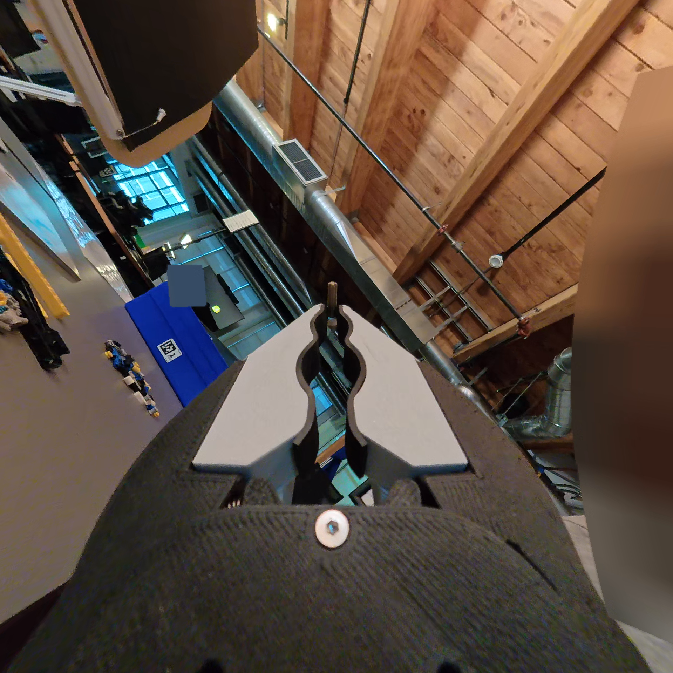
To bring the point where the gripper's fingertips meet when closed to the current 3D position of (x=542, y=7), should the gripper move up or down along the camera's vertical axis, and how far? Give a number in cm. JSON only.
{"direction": "up", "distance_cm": 200.5}

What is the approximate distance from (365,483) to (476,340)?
2.893 metres

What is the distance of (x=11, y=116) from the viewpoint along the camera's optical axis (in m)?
2.652

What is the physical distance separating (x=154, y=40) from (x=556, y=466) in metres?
3.715

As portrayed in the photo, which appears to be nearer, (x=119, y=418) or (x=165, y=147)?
(x=119, y=418)

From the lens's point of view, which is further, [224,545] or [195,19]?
[195,19]

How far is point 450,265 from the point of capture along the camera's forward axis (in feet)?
10.612

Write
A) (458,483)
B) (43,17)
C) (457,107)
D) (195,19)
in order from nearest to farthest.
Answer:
(458,483)
(43,17)
(195,19)
(457,107)

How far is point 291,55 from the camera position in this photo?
3.036m

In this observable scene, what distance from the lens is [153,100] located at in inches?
17.39

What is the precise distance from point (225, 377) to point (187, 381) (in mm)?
509

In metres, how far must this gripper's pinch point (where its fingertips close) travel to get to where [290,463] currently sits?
0.096

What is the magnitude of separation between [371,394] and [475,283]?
11.230 ft

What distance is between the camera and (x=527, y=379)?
309.2 centimetres

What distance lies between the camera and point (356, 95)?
10.166ft

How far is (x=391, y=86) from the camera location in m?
2.559

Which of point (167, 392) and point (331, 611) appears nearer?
point (331, 611)

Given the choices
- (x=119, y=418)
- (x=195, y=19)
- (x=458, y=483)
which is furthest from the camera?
(x=195, y=19)

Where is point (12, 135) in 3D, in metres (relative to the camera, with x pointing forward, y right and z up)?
(0.520, -0.596, 0.371)

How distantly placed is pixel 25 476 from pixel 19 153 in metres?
0.662

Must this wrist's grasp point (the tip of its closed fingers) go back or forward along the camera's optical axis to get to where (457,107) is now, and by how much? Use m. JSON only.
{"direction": "forward", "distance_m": 2.208}

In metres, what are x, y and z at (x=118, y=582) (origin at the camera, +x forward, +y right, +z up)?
(0.047, -0.036, -0.040)

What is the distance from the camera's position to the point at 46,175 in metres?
0.590

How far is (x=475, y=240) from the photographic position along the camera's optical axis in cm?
282.3

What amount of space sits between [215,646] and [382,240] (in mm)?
4154

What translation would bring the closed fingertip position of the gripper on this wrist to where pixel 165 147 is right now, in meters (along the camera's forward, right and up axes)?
(0.352, -0.306, 0.324)

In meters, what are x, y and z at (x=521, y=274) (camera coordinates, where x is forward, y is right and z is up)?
(2.632, 1.727, 0.580)
